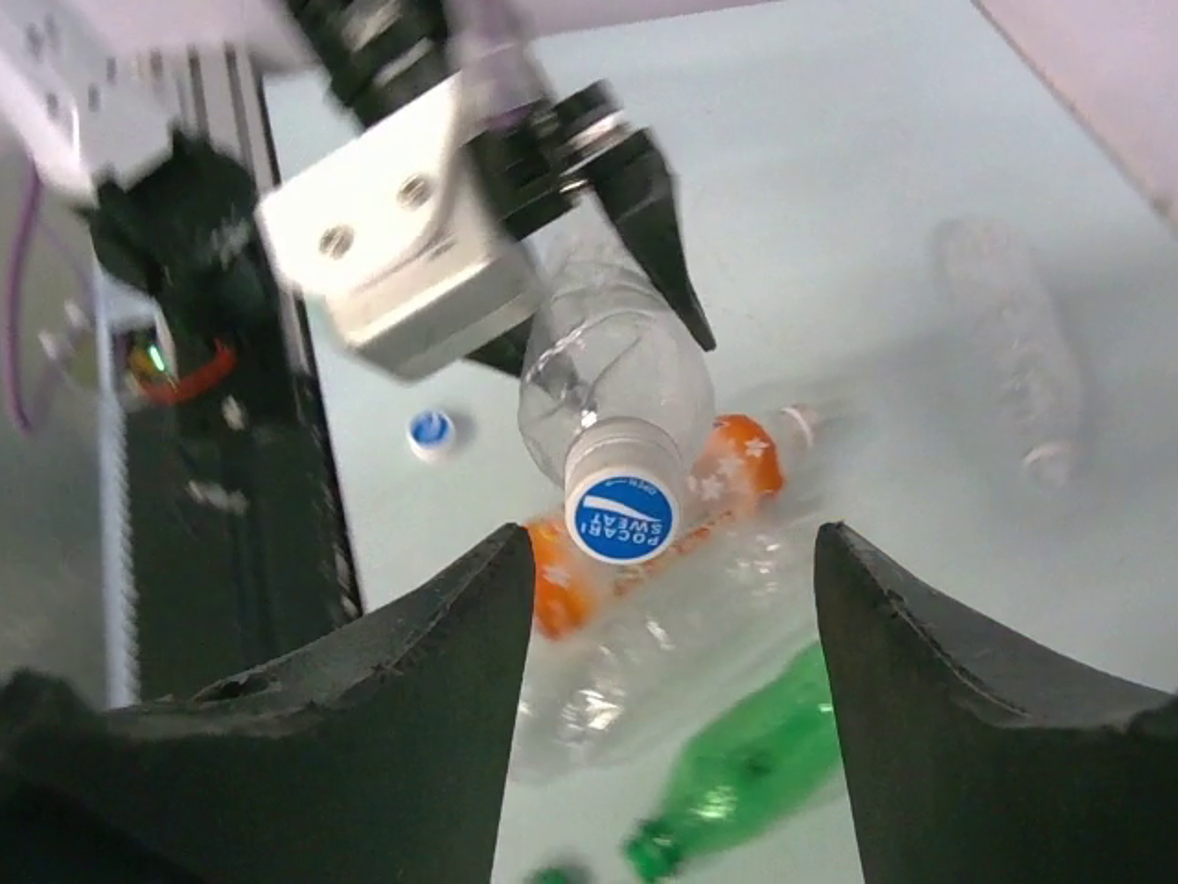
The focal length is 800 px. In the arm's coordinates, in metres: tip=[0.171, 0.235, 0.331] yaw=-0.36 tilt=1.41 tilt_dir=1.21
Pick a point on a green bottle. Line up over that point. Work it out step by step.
Green bottle: at (762, 756)
Where the gripper would land: (648, 777)
Gap right in the image ≈ 0.057 m
Gap up in the image ≈ 0.005 m
Image right, in the arm's axes = (cos(yaw), sin(yaw)) = (cos(-0.36), sin(-0.36)) = (0.936, -0.352)
Image up, in the arm's axes = (-sin(yaw), cos(yaw)) = (0.352, 0.936)
Move = gap right × image right + gap up × image up = 0.057 × (0.936, -0.352) + 0.005 × (0.352, 0.936) = (0.055, -0.015) m
Target = tip + move = (0.171, 0.235) + (0.055, -0.015) = (0.226, 0.220) m
Distance to move = √(0.055² + (-0.015)²) = 0.057 m
Lined up before the move (within 0.02 m)? 0.057 ≥ 0.02, so no
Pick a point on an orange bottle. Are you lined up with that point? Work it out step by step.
Orange bottle: at (740, 470)
Where the gripper would land: (648, 777)
Gap right in the image ≈ 0.050 m
Gap up in the image ≈ 0.160 m
Image right, in the arm's axes = (cos(yaw), sin(yaw)) = (cos(-0.36), sin(-0.36)) = (0.936, -0.352)
Image up, in the arm's axes = (-sin(yaw), cos(yaw)) = (0.352, 0.936)
Move = gap right × image right + gap up × image up = 0.050 × (0.936, -0.352) + 0.160 × (0.352, 0.936) = (0.103, 0.132) m
Target = tip + move = (0.171, 0.235) + (0.103, 0.132) = (0.274, 0.367) m
Distance to move = √(0.103² + 0.132²) = 0.167 m
Lined up (within 0.02 m)? 0.167 ≥ 0.02, so no
